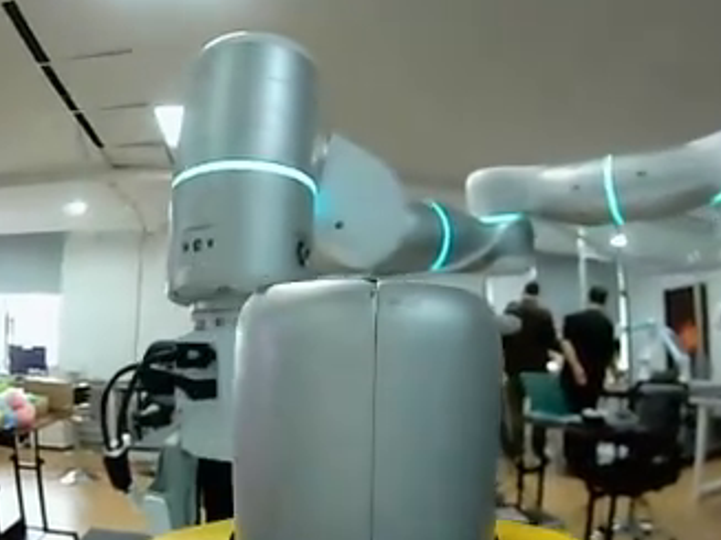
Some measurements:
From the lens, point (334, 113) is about 3.06 meters away.
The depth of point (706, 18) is 1.66 meters.
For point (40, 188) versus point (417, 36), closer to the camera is point (417, 36).
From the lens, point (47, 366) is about 4.08 meters away.
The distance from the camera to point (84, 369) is 4.20 meters.
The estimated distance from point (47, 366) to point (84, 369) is 0.46 meters.
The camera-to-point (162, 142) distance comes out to 3.26 meters.
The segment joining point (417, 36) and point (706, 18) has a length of 1.58 meters.
